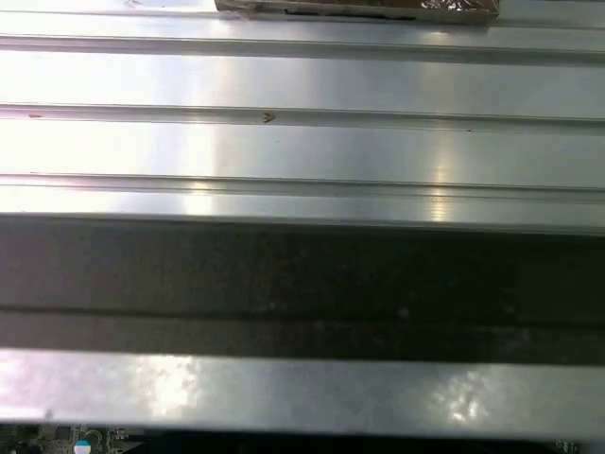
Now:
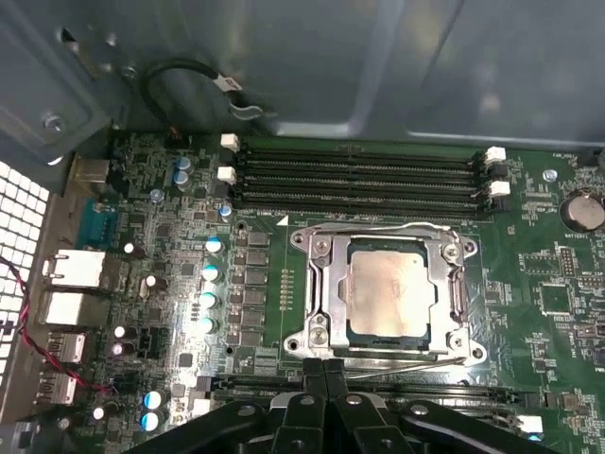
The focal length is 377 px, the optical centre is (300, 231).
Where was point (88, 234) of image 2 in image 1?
out of view
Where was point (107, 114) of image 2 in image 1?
out of view
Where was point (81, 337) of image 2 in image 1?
out of view
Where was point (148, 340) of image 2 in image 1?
out of view
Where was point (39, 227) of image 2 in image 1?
out of view
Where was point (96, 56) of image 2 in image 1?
out of view
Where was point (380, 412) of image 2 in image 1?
on the gripper
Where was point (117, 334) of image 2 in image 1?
out of view
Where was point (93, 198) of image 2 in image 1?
out of view
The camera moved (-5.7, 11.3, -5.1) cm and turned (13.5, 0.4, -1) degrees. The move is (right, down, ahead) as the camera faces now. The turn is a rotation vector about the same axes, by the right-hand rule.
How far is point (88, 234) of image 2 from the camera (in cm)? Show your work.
Match in image 1: out of view, so can't triangulate
Depth by eye ≈ 19.4 cm
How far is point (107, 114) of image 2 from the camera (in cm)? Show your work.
Match in image 1: out of view, so can't triangulate
Depth by eye ≈ 17.0 cm
